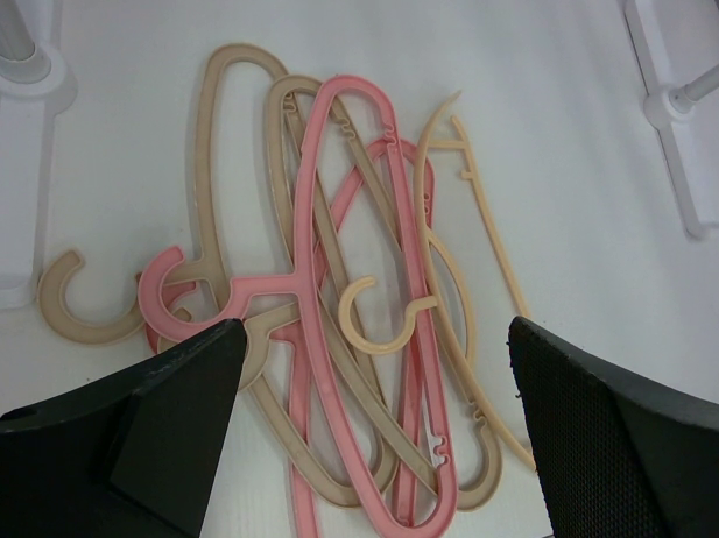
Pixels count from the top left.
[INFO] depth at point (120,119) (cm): 38.5
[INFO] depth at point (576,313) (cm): 47.1
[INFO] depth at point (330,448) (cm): 36.1
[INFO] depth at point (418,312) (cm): 39.0
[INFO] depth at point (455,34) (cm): 52.7
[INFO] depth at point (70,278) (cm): 34.1
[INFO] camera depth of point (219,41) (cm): 43.2
